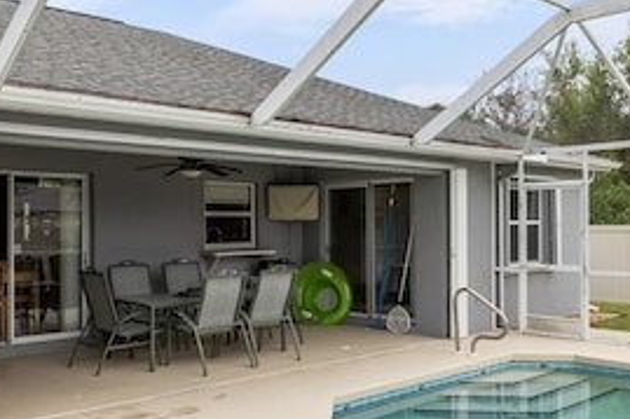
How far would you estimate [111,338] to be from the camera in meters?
8.09

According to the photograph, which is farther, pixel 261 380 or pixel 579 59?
pixel 579 59

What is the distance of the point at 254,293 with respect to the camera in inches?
345

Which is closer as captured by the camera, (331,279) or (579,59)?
(331,279)

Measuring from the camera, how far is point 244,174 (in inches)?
457

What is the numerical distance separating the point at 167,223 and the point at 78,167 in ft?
4.94

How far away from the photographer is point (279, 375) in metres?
7.82

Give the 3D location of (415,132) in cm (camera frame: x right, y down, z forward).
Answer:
(135, -101, 947)

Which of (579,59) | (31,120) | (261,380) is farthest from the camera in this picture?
(579,59)

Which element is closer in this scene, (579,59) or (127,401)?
(127,401)

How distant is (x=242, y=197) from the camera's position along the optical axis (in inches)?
466

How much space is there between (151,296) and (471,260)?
465 centimetres

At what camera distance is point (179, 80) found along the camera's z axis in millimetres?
8306

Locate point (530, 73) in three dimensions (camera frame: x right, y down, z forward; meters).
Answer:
(6.81, -4.24, 22.44)

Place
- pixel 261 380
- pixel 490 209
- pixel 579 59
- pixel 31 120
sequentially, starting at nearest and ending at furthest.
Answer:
pixel 31 120 → pixel 261 380 → pixel 490 209 → pixel 579 59

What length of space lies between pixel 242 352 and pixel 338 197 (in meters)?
3.93

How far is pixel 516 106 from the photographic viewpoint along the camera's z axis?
940 inches

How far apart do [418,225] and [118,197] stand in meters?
4.30

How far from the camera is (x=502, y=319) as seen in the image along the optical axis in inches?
383

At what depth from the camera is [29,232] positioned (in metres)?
9.33

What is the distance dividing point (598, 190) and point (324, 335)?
12.0 meters

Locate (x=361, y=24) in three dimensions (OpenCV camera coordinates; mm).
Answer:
(407, -1550, 6100)

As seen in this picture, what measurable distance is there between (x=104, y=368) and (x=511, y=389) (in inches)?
184
